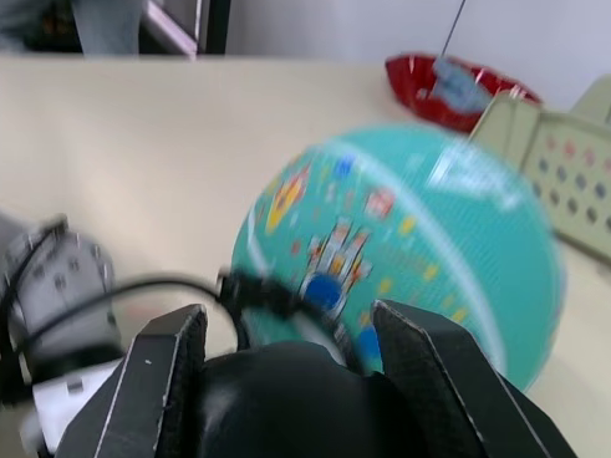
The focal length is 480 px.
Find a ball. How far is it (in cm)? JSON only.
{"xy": [403, 214], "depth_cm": 19.6}
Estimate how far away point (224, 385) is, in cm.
7.7
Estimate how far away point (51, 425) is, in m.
0.178
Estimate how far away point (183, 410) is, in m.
0.074
